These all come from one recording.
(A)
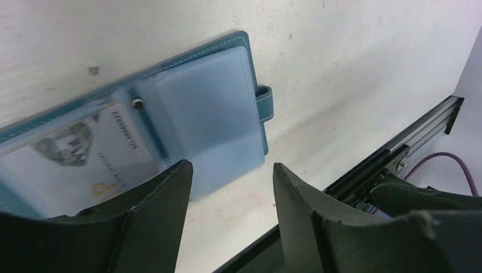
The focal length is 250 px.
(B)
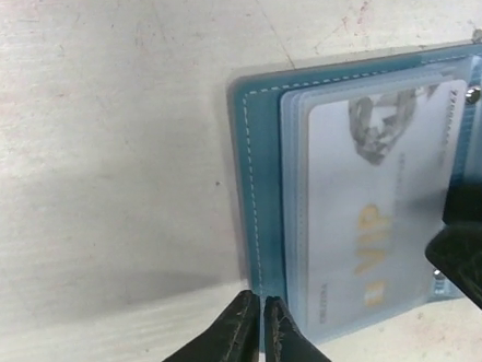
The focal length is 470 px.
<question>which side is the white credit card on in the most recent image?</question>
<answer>right</answer>
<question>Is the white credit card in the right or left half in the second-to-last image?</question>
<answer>left</answer>
